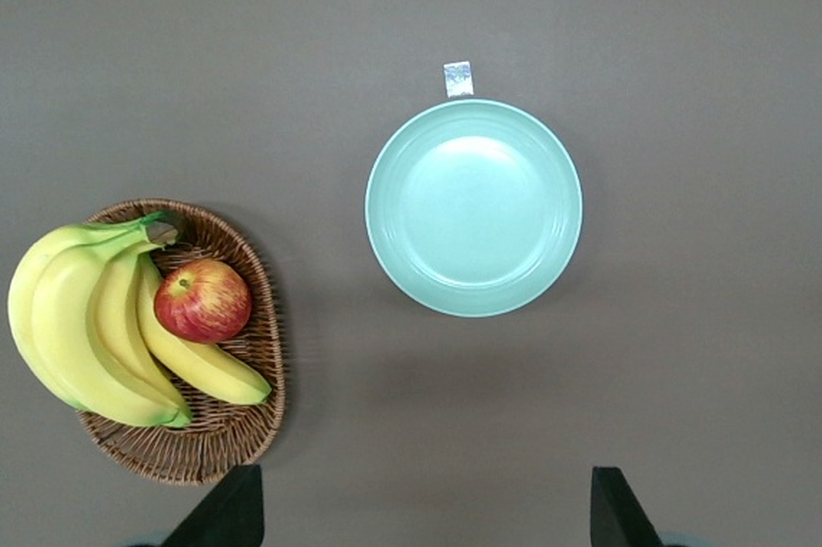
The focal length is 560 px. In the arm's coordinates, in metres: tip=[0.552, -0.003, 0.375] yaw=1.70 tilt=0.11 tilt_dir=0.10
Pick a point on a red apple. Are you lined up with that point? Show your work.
Red apple: at (203, 299)
Spot straight below the gripper: (454, 254)
Offset right in the picture ≈ -0.217 m
Offset up in the picture ≈ -0.024 m
Picture right, in the arm's axes = (cos(yaw), sin(yaw)) = (cos(1.70), sin(1.70)) = (-0.129, 0.992)
Picture up, in the arm's axes = (-sin(yaw), cos(yaw)) = (-0.992, -0.129)
Move = offset right × picture right + offset up × picture up = -0.217 × (-0.129, 0.992) + (-0.024) × (-0.992, -0.129) = (0.052, -0.212) m
New position = tip + move = (0.552, -0.003) + (0.052, -0.212) = (0.604, -0.215) m
Length of the move = √(0.052² + (-0.212)²) = 0.218 m
Lined up (within 0.02 m)? 0.218 ≥ 0.02, so no
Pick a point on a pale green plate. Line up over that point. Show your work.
Pale green plate: at (474, 204)
Spot straight below the gripper: (454, 254)
Offset right in the picture ≈ 0.020 m
Offset up in the picture ≈ 0.047 m
Picture right, in the arm's axes = (cos(yaw), sin(yaw)) = (cos(1.70), sin(1.70)) = (-0.129, 0.992)
Picture up, in the arm's axes = (-sin(yaw), cos(yaw)) = (-0.992, -0.129)
Move = offset right × picture right + offset up × picture up = 0.020 × (-0.129, 0.992) + 0.047 × (-0.992, -0.129) = (-0.049, 0.014) m
New position = tip + move = (0.552, -0.003) + (-0.049, 0.014) = (0.503, 0.011) m
Length of the move = √((-0.049)² + 0.014²) = 0.051 m
Already lined up (within 0.02 m)? 0.051 ≥ 0.02, so no
